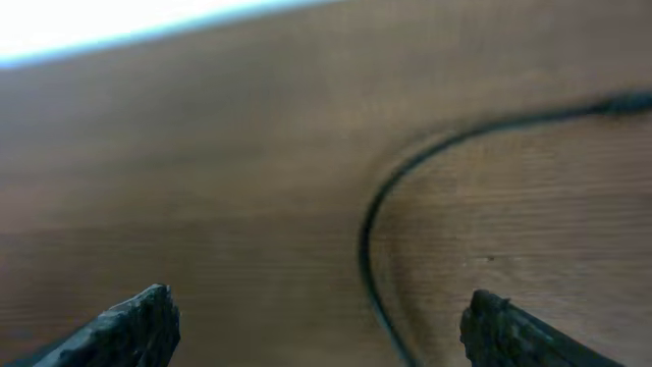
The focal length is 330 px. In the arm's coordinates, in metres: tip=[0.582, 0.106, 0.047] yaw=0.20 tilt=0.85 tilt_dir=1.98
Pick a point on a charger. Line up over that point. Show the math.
Charger: at (369, 229)
Going straight down, the gripper lands at: (352, 310)
Offset right in the image ≈ 0.008 m
Offset up in the image ≈ 0.036 m
Image right, in the arm's axes = (cos(yaw), sin(yaw)) = (cos(0.20), sin(0.20)) = (0.980, 0.199)
Image up, in the arm's axes = (-sin(yaw), cos(yaw)) = (-0.199, 0.980)
Move = offset right · image right + offset up · image up = 0.008 · (0.980, 0.199) + 0.036 · (-0.199, 0.980) = (0.001, 0.037) m
Target = tip + move = (0.582, 0.106) + (0.001, 0.037) = (0.583, 0.143) m
Distance to move = √(0.001² + 0.037²) = 0.037 m
Lined up already (within 0.02 m)? 0.037 ≥ 0.02, so no
